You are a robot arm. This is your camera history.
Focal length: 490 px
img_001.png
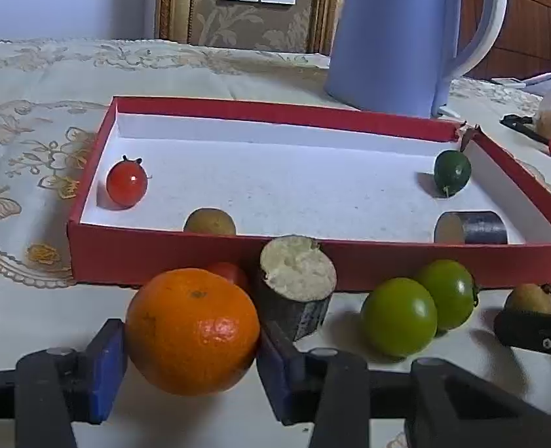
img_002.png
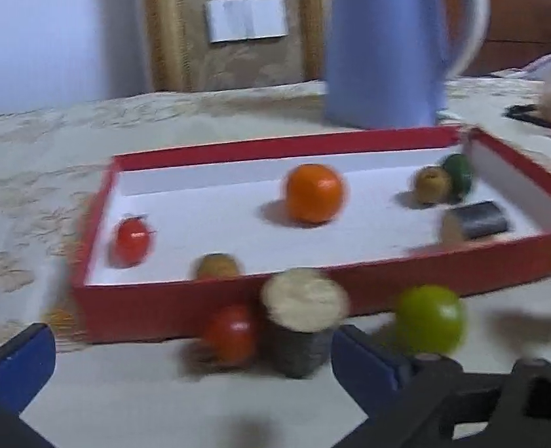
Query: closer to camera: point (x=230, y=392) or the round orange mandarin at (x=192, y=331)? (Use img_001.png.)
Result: the round orange mandarin at (x=192, y=331)
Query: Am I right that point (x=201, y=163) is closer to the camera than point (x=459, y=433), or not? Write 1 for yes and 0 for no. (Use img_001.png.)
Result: 0
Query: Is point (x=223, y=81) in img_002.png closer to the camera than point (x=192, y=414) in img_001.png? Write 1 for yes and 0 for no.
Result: 0
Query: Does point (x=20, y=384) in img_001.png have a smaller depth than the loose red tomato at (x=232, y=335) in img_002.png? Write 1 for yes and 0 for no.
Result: 1
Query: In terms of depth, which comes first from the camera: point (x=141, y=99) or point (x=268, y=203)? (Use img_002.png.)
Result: point (x=268, y=203)
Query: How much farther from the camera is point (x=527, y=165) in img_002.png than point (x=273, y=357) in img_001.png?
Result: 23.0 centimetres
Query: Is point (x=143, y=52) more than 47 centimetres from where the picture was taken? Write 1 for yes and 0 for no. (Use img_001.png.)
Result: 1
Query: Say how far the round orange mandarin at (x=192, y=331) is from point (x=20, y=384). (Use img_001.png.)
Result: 5.7 centimetres
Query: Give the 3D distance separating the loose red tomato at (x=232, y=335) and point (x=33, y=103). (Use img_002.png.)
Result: 91.9 centimetres
